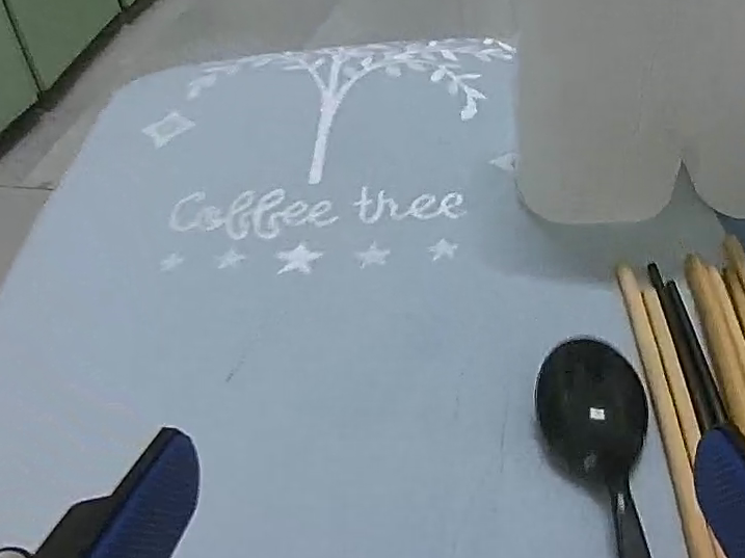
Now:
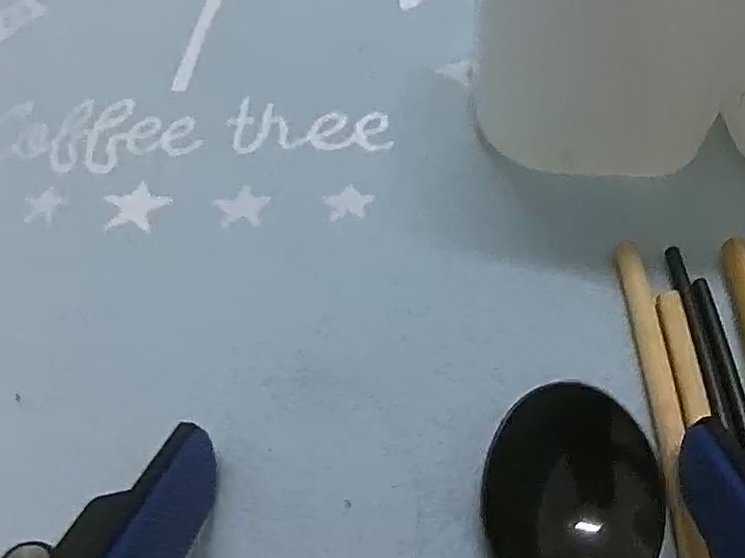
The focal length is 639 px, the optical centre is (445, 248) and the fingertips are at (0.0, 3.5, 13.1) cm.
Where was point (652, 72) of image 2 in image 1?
[624, 152]
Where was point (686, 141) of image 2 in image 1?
[659, 195]
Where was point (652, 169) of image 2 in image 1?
[637, 216]
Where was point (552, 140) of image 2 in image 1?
[569, 203]
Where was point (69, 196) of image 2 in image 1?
[247, 254]
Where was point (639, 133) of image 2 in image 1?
[625, 192]
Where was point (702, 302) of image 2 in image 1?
[672, 296]
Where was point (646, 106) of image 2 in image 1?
[625, 174]
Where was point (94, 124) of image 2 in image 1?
[256, 206]
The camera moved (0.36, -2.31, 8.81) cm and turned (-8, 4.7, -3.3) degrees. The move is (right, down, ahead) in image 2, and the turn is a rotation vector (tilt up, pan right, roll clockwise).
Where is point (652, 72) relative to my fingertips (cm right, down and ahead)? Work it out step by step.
In image 1: (624, 152)
Lens distortion: significant, but it mostly cancels in the depth
Corrected for the turn = (624, 152) rotated by (8, -4.7, 3.3) degrees = (581, 70)
Disparity in x = 581 - 652 = -71 px
Pixels from centre = 581 - 445 = 136 px
Depth = (focal length · move right - pixels from centre · move ahead) / disparity = (639 · 0.36 - 136 · 8.81) / (-71) = (230.04 - 1198.16) / (-71) = -968.12 / (-71) = 13.6 cm
Right of the camera ≈ 4.7 cm
Down from the camera ≈ -4.0 cm
From the fingertips = (right, down, depth) - fingertips = (4.7, -4.0, 13.6) - (0.0, 3.5, 13.1) = (4.7, -7.5, 0.5) cm
Would the fingertips close on that exact spot? no
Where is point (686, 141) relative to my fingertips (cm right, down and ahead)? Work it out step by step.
In image 1: (659, 195)
Lens distortion: significant, but it mostly cancels in the depth
Corrected for the turn = (659, 195) rotated by (8, -4.7, 3.3) degrees = (611, 117)
Disparity in x = 611 - 686 = -75 px
Pixels from centre = 611 - 445 = 166 px
Depth = (focal length · move right - pixels from centre · move ahead) / disparity = (639 · 0.36 - 166 · 8.81) / (-75) = (230.04 - 1462.46) / (-75) = -1232.42 / (-75) = 16.4 cm
Right of the camera ≈ 6.6 cm
Down from the camera ≈ -2.9 cm
From the fingertips = (right, down, depth) - fingertips = (6.6, -2.9, 16.4) - (0.0, 3.5, 13.1) = (6.6, -6.4, 3.3) cm
Would the fingertips close on that exact spot? no
